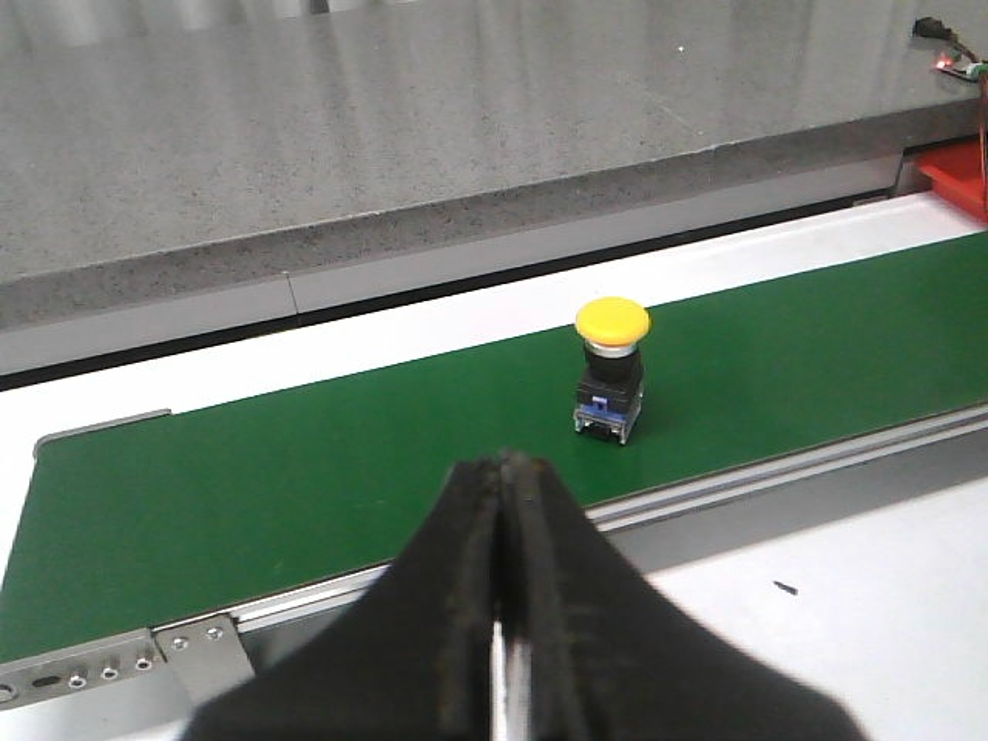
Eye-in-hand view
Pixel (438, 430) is 6.6 cm above the table.
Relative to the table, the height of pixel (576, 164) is 9.3 cm.
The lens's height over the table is 37.5 cm.
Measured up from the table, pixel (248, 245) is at 8.5 cm.
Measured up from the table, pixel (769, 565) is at 0.0 cm.
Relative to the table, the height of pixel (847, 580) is 0.0 cm.
